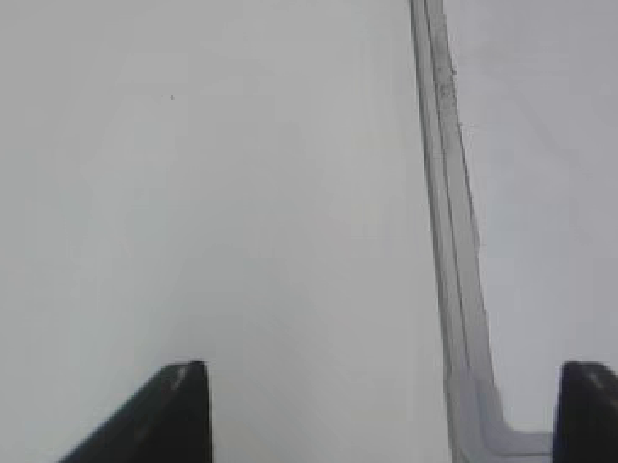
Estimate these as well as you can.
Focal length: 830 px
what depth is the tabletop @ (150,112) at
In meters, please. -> About 0.465 meters.
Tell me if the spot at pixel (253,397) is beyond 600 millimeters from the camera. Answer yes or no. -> No.
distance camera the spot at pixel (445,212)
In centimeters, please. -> About 40.1 centimeters.
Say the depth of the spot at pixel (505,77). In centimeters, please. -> About 45.4 centimeters.
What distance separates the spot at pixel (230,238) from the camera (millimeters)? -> About 408 millimeters.
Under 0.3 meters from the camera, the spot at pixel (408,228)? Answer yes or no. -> No.
